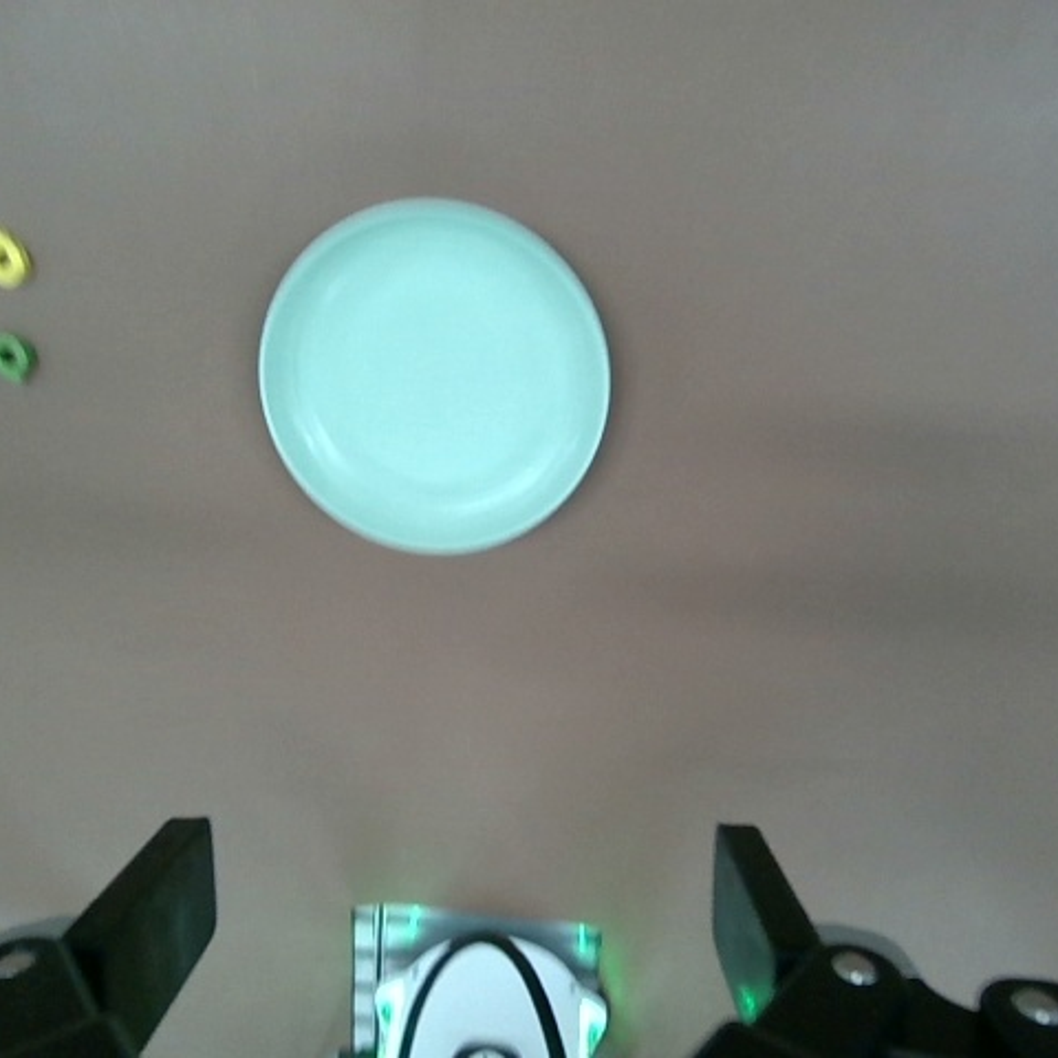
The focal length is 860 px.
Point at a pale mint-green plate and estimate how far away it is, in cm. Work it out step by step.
Position in the image: (437, 369)
Opposite edges: (435, 201), (435, 552)
Span in the image = 552 − 201 = 351 px
Actual span ≈ 20.1 cm
Depth = focal length × actual span / span in the image = 860 × 20.1 / 351 = 49.2 cm
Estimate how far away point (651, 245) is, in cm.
47.0
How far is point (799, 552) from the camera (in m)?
0.53
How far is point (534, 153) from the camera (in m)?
0.46
